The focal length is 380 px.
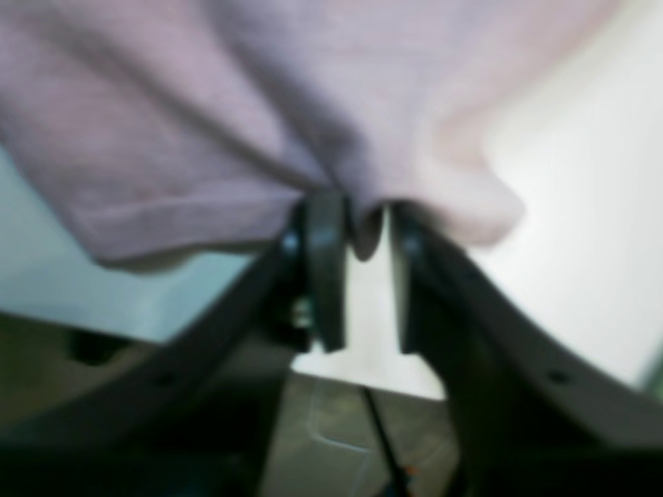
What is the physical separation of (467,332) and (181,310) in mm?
97

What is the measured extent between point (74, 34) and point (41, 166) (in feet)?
0.113

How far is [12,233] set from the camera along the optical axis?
11.5 cm

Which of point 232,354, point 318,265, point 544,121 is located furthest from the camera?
point 544,121

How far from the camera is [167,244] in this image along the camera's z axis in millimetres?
114

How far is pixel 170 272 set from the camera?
0.125 meters

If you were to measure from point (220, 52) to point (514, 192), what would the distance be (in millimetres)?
106

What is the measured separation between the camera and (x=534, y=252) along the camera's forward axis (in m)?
0.144

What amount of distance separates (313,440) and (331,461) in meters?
0.096

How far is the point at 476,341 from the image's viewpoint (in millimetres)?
67

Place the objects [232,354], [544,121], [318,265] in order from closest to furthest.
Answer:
[232,354]
[318,265]
[544,121]

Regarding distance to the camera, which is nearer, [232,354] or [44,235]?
[232,354]

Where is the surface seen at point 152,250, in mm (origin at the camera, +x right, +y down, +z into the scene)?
(-51, 1, 115)

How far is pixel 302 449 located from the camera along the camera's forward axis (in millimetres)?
1039

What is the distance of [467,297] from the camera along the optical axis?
0.238ft

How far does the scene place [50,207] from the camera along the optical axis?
111 millimetres

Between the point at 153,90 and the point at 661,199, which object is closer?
the point at 153,90

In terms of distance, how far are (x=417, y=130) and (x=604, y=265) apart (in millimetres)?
108

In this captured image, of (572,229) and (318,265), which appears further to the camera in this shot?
(572,229)

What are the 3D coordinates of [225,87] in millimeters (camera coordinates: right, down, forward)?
(-28, -44, 106)

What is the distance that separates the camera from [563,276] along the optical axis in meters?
0.149

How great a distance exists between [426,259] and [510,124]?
0.224 feet

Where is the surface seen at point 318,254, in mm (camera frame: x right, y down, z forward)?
(-3, 1, 91)
